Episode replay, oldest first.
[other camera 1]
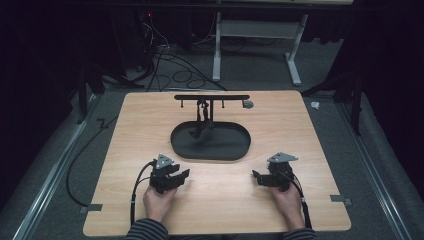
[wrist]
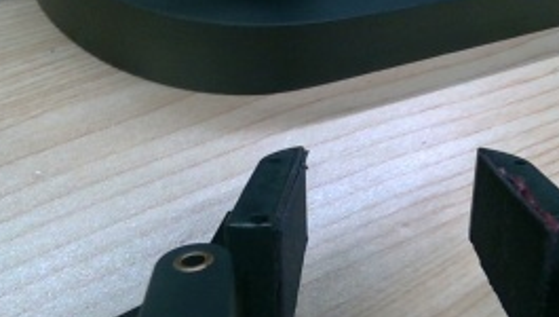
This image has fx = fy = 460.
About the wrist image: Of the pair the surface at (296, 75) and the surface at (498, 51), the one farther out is the surface at (498, 51).
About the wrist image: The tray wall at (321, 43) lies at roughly 13.7 centimeters from the camera.
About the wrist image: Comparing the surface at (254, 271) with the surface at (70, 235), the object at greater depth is the surface at (70, 235).
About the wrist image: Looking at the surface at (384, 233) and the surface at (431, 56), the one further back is the surface at (431, 56).
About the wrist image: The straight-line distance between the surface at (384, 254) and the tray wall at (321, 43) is 6.5 centimeters.
